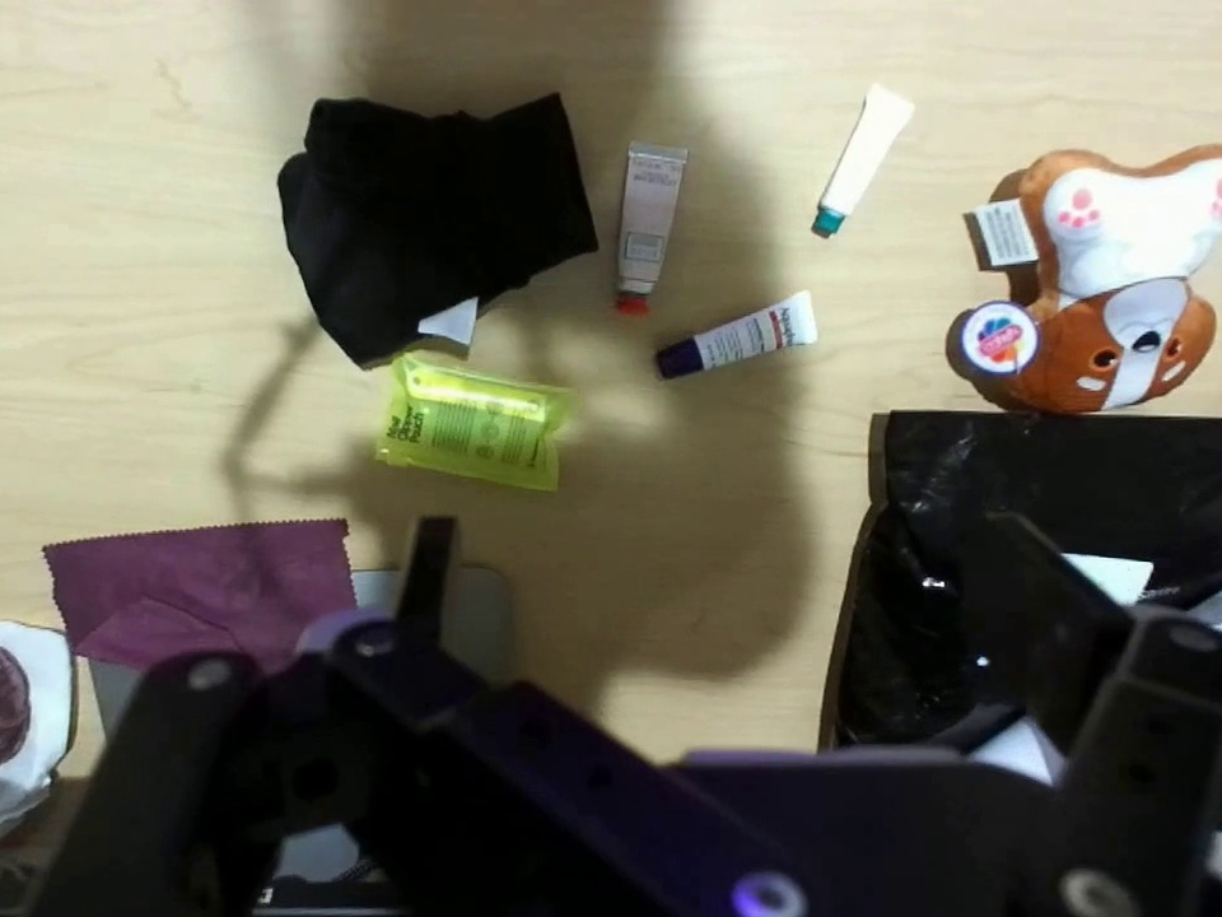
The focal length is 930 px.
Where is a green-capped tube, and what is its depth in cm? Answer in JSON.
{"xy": [864, 159], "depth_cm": 45.4}
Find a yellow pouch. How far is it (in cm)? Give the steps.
Location: (477, 422)
Opposite edges: (388, 404), (556, 435)
Span in pixels = √((556 - 388)² + (435 - 404)²) = 171 px
True span ≈ 8.8 cm
Distance = focal length · true span / span in pixels = 930 · 8.8 / 171 = 47.9 cm
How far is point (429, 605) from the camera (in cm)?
12.7
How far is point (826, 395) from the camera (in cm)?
50.7
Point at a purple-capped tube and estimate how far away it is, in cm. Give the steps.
Location: (740, 336)
Opposite edges: (661, 375), (813, 314)
Span in pixels = √((813 - 661)² + (375 - 314)²) = 164 px
True span ≈ 8.6 cm
Distance = focal length · true span / span in pixels = 930 · 8.6 / 164 = 48.8 cm
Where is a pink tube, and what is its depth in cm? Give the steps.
Location: (649, 224)
Opposite edges: (637, 314), (658, 148)
Span in pixels = √((658 - 637)² + (314 - 148)²) = 167 px
True span ≈ 7.9 cm
Distance = focal length · true span / span in pixels = 930 · 7.9 / 167 = 44.0 cm
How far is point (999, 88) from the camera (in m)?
0.449
